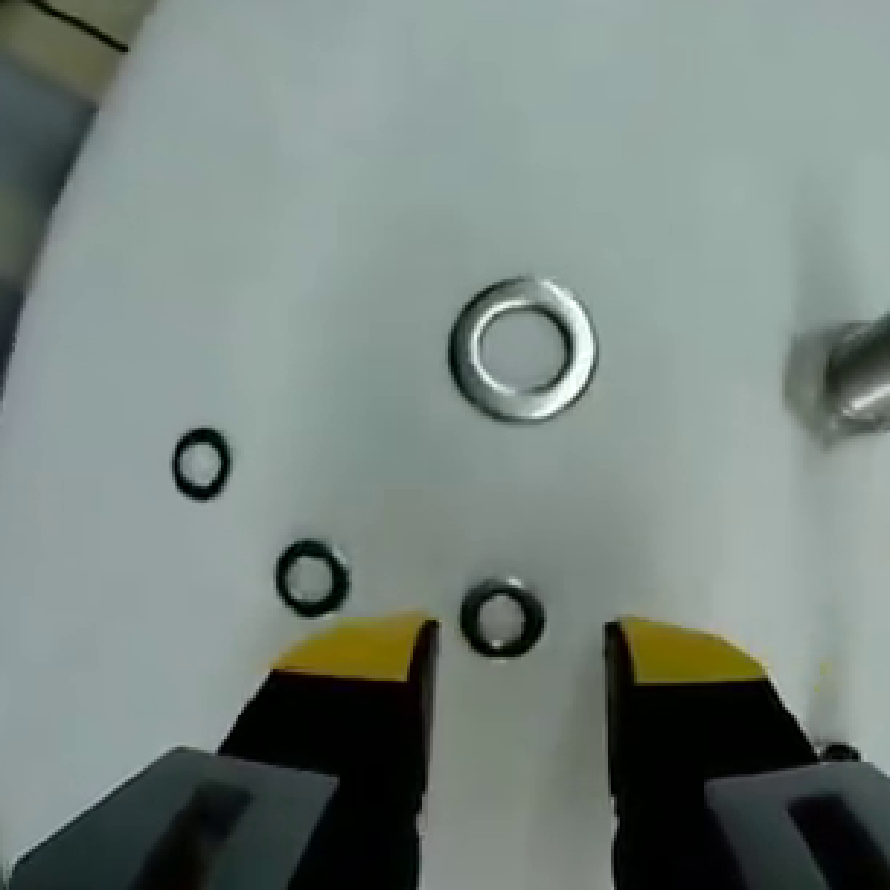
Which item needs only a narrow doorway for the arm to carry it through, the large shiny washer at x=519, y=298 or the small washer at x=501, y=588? the small washer
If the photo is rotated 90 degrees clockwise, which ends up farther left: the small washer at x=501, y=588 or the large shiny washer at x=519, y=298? the small washer
